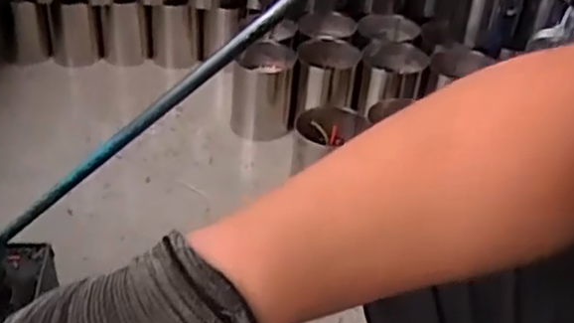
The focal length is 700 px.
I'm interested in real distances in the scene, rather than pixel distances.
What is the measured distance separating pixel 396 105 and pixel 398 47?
18.6cm

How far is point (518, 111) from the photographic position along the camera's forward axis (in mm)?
359

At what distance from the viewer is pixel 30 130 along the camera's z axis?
1375 mm

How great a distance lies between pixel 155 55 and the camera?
164.8 centimetres

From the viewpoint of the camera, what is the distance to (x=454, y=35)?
1.557m

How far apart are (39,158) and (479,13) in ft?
2.911

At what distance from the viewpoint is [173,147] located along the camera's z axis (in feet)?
4.592

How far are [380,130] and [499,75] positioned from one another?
6.8 centimetres

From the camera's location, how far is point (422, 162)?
343mm

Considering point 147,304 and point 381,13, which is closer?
point 147,304

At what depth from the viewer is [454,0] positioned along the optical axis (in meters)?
1.491

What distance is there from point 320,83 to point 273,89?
0.334 ft

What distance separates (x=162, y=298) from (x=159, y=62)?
1431 millimetres

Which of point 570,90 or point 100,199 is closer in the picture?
point 570,90

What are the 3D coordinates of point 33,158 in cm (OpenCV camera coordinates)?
(-50.3, -0.7, 133.9)

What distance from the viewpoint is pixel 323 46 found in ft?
4.646

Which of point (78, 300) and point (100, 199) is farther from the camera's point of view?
point (100, 199)

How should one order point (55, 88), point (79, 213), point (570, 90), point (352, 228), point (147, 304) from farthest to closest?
point (55, 88)
point (79, 213)
point (570, 90)
point (352, 228)
point (147, 304)

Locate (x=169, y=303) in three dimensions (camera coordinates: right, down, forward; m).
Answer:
(-0.049, 0.059, 0.287)

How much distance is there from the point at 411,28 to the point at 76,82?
2.446 feet

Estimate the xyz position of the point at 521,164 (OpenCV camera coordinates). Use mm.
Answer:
(105, 2, 347)

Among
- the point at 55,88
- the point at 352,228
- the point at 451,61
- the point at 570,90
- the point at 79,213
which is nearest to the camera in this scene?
the point at 352,228

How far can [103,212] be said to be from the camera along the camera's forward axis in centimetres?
125.6
